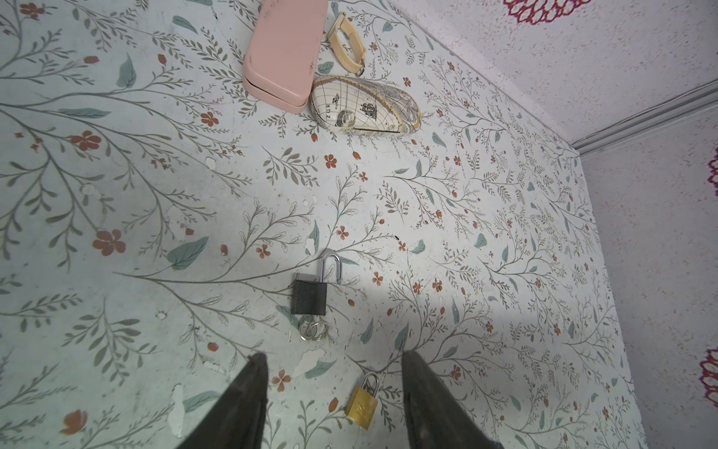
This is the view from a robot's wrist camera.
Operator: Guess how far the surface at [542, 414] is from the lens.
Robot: The depth is 35.3 centimetres.
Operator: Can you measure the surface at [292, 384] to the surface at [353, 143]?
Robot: Straight line: 25.0 centimetres.
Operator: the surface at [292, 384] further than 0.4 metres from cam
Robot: no
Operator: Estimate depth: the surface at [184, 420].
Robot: I'd estimate 17.7 centimetres.
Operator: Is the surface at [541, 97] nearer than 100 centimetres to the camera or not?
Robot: yes
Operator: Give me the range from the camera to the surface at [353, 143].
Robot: Roughly 31.4 centimetres from the viewpoint.
